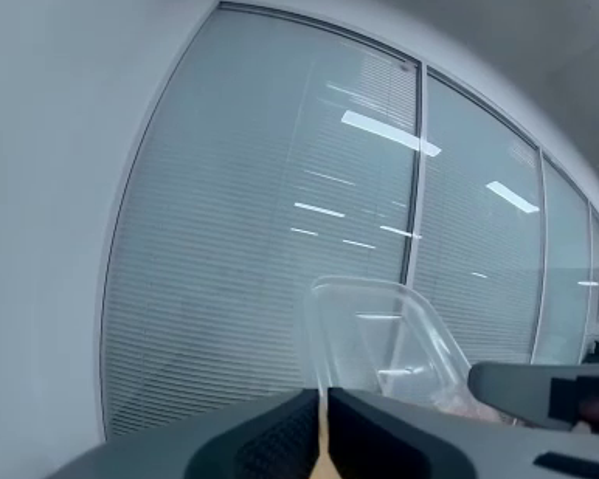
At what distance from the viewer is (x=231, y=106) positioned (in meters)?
0.828

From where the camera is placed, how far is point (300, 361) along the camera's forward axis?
2.424 feet

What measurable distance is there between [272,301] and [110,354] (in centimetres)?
60.3

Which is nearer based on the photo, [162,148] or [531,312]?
[162,148]

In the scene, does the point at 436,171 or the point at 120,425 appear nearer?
the point at 120,425

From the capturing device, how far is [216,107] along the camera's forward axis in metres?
0.818

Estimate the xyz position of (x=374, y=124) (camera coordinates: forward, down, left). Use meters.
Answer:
(0.929, -0.491, -0.305)

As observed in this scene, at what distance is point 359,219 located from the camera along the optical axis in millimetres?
856

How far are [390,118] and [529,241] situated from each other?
110.9 cm

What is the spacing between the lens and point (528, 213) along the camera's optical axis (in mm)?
1068

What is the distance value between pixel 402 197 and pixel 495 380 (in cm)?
88.9

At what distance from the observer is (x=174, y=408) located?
0.634 meters

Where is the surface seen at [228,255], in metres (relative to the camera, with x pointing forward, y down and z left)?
(0.754, 0.047, 0.231)

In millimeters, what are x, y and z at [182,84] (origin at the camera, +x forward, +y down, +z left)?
(808, -610, 452)

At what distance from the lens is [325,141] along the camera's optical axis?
0.873m

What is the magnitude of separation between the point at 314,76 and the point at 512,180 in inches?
48.13

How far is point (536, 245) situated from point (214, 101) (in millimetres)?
1853

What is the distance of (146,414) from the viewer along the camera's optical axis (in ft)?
2.003

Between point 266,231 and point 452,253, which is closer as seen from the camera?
point 266,231

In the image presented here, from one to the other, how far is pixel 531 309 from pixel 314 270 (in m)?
1.390

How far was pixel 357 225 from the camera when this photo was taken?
851 millimetres
